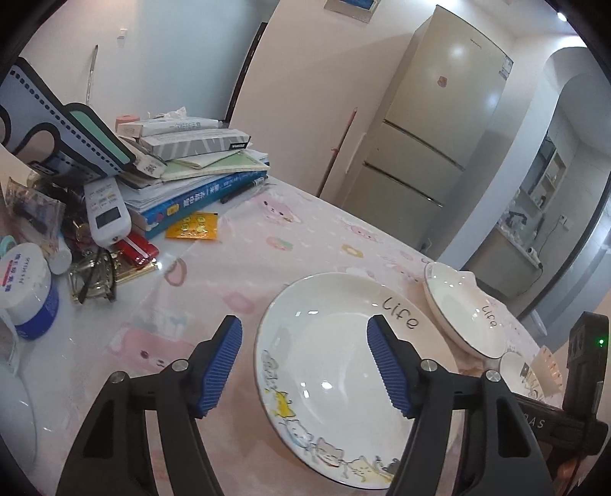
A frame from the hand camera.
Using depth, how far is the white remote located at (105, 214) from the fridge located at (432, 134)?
I get 1.249 m.
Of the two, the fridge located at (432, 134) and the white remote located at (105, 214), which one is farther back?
The fridge is more distant.
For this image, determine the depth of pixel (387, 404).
Depth: 0.168 m.
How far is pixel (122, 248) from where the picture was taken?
About 0.174 m.
